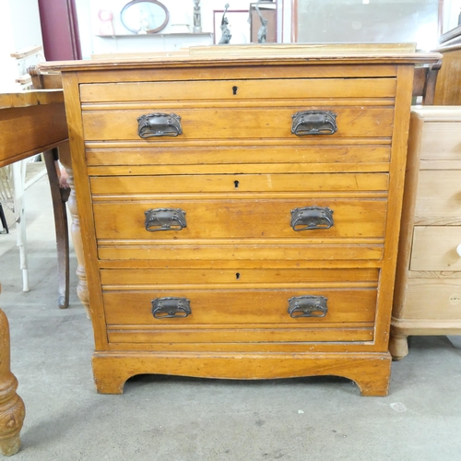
**Question:** Pick the nearer of the moulded top edge and the spot at x=437, y=217.
A) the moulded top edge
B) the spot at x=437, y=217
**Answer:** A)

**Question:** How long would a straight line from the middle drawer at pixel x=240, y=218 to the bottom drawer at pixel x=240, y=315 be?
A) 1.26 metres
B) 0.59 metres
C) 0.27 metres
**Answer:** C)

**Question:** does the middle drawer at pixel x=240, y=218 sit further than 1 metre away from the lens
A) Yes
B) No
**Answer:** A)

**Question:** how far apart the moulded top edge at pixel x=254, y=57 and the wooden chest of drawers at pixel x=242, y=208
A) 0.79 metres
B) 0.17 metres
C) 0.37 metres
D) 0.08 metres
**Answer:** C)

**Question:** the bottom drawer at pixel x=240, y=315 further than 4 metres from cam
A) Yes
B) No
**Answer:** B)

**Question:** What's the z-distance of the wooden chest of drawers at pixel x=242, y=208 from the camera?
A) 1.71 metres
B) 1.10 metres
C) 2.66 metres
**Answer:** A)

**Question:** Depth estimate for the top drawer at pixel x=238, y=89, please.
A) 1.62 metres
B) 2.67 metres
**Answer:** A)

